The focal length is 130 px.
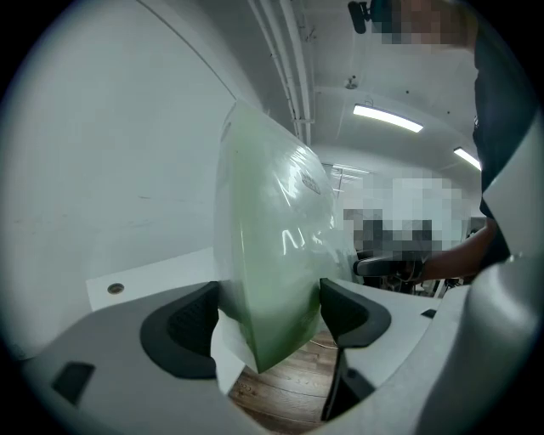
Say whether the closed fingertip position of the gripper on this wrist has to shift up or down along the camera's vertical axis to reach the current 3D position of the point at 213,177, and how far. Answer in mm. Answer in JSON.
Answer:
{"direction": "up", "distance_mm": 413}

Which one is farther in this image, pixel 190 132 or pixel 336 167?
pixel 336 167

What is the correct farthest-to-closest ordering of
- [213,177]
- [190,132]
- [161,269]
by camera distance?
1. [213,177]
2. [190,132]
3. [161,269]

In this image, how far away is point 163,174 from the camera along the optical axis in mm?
627

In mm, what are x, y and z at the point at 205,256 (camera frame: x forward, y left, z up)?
(745, 428, -246)

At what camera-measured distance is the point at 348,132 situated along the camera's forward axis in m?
2.430

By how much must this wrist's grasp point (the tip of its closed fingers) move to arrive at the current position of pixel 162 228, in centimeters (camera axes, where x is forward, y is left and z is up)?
(57.6, 72.3, -2.0)

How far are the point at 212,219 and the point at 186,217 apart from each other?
0.933 feet

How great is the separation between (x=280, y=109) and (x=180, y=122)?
2.287 meters

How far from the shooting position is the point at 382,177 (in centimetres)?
231.5

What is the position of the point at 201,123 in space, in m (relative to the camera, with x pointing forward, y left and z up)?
(0.766, 0.539, 0.711)

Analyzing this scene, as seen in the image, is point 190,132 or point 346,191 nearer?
point 190,132

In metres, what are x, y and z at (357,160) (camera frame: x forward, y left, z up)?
(2.446, -1.909, 1.299)

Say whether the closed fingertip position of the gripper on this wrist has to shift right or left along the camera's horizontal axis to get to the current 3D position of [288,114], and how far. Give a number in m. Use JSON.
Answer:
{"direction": "right", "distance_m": 0.363}

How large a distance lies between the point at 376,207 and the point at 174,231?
3398 mm

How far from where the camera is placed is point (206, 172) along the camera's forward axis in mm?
956

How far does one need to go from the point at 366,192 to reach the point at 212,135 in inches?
117.69

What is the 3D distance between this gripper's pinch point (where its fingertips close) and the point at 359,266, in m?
0.141

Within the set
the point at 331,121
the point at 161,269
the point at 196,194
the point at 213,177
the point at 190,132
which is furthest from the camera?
the point at 331,121

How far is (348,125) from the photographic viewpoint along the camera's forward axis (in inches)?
94.83

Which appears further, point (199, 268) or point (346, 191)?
point (346, 191)

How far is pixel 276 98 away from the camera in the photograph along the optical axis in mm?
1873

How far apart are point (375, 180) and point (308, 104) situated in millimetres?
2135

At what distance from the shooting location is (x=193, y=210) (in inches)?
35.97

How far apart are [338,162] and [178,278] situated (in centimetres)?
318.7

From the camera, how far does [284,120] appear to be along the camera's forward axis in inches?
94.77

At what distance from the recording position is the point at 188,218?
876 mm
